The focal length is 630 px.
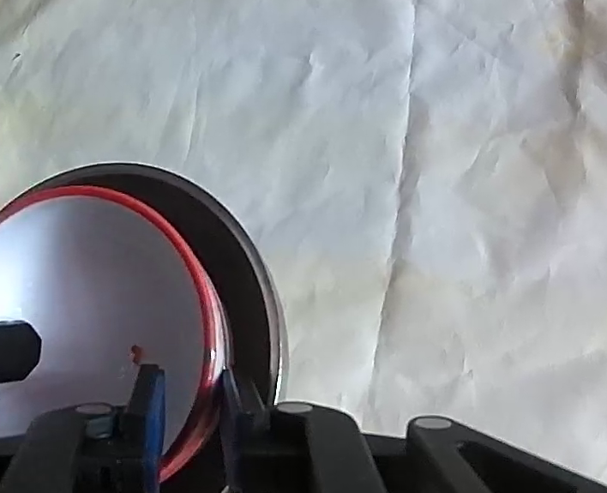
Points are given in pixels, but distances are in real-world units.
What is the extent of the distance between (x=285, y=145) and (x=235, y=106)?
0.028 meters

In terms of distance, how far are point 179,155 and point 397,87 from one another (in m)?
0.089

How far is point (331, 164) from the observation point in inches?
9.09

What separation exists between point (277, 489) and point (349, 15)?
200 millimetres

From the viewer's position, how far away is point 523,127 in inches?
8.58

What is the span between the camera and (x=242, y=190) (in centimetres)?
23.6

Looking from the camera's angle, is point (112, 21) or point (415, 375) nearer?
point (415, 375)

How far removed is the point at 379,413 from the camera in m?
0.200

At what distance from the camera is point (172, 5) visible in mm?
269

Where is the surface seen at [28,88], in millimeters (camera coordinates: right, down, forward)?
(-130, -76, 277)

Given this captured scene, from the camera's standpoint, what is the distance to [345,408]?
0.202 m

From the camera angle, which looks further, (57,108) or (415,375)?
(57,108)

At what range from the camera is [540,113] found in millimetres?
217

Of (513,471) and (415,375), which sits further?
(415,375)

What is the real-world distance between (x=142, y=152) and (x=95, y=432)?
0.175 meters

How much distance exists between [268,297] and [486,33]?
0.141 meters

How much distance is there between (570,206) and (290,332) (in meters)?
0.106

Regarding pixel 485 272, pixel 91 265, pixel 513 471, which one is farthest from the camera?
pixel 485 272

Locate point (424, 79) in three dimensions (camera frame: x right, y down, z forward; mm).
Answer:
(47, -62, 233)

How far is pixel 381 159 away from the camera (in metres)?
0.227

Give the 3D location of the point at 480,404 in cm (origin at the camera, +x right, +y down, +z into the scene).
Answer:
(5.8, 5.0, 19.4)

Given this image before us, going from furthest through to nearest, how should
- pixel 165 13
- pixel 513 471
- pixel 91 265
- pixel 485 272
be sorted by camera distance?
1. pixel 165 13
2. pixel 485 272
3. pixel 91 265
4. pixel 513 471

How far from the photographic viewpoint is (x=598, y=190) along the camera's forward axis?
0.666 feet
